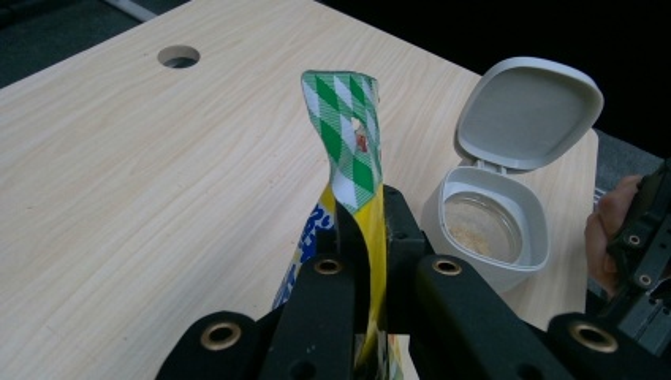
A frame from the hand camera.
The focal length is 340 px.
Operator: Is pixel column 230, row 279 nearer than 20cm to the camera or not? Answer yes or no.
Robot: No
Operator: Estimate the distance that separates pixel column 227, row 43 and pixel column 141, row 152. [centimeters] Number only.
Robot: 20.9
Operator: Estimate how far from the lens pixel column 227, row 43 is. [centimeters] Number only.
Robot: 45.9
